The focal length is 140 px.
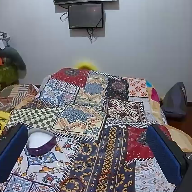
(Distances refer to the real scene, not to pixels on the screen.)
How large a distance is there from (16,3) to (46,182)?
208.6 cm

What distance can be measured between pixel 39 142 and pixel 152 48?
4.985ft

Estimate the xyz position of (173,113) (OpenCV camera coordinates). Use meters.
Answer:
(0.841, 0.202, 1.350)

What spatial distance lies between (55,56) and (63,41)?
0.22m

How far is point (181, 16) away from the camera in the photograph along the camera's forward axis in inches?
48.59

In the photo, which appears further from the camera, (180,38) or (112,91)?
(180,38)

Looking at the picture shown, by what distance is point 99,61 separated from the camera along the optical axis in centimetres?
162.5

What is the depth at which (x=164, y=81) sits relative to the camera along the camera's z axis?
161.3cm

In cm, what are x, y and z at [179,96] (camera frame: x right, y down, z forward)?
(96.3, 2.0, 141.0)

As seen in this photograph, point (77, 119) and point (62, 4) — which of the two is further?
point (62, 4)

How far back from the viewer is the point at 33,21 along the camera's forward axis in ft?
4.88

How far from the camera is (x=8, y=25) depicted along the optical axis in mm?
1523

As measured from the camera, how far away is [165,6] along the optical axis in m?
1.23

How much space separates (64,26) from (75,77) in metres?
0.91

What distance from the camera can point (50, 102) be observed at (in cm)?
75.0

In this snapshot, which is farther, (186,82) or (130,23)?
(186,82)

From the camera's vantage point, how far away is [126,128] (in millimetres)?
483
